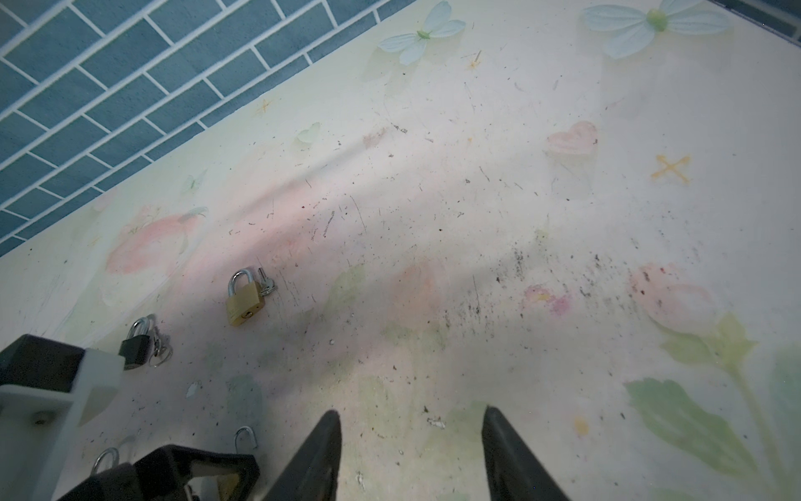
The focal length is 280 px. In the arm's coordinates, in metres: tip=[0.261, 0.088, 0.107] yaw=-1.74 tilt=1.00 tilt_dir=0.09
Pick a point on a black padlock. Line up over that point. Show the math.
Black padlock: at (134, 347)
Where the gripper would land: (462, 422)
Error right in the picture ~ -0.331 m
Error up in the picture ~ 0.066 m
Picture right, in the arm's axes = (cos(yaw), sin(yaw)) = (cos(-1.74), sin(-1.74)) = (-0.168, -0.986)
Picture up, in the arm's axes = (-sin(yaw), cos(yaw)) = (0.986, -0.168)
Move = error right * picture right + error up * picture up = -0.331 * (-0.168, -0.986) + 0.066 * (0.986, -0.168) = (0.121, 0.315) m
Target = tip + move = (0.261, 0.088) + (0.121, 0.315) = (0.382, 0.403) m
Length of the move = sqrt(0.121**2 + 0.315**2) = 0.337 m
Lined up before the move (within 0.02 m)? 0.337 >= 0.02, so no
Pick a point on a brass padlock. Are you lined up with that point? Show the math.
Brass padlock: at (246, 299)
Where the gripper would land: (462, 422)
Error right in the picture ~ -0.193 m
Error up in the picture ~ 0.097 m
Picture right, in the arm's axes = (cos(yaw), sin(yaw)) = (cos(-1.74), sin(-1.74)) = (-0.168, -0.986)
Picture up, in the arm's axes = (-sin(yaw), cos(yaw)) = (0.986, -0.168)
Move = error right * picture right + error up * picture up = -0.193 * (-0.168, -0.986) + 0.097 * (0.986, -0.168) = (0.128, 0.174) m
Target = tip + move = (0.261, 0.088) + (0.128, 0.174) = (0.389, 0.262) m
Length of the move = sqrt(0.128**2 + 0.174**2) = 0.216 m
Lined up (within 0.02 m)? 0.216 >= 0.02, so no
